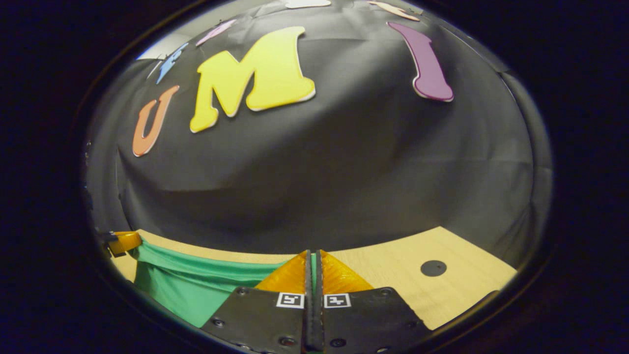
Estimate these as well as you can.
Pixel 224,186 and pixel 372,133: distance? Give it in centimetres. 32
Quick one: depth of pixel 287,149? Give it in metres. 0.28
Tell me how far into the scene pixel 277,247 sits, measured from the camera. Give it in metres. 0.34
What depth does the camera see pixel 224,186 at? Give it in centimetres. 30
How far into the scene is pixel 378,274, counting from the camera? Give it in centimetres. 22
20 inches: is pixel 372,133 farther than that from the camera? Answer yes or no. No
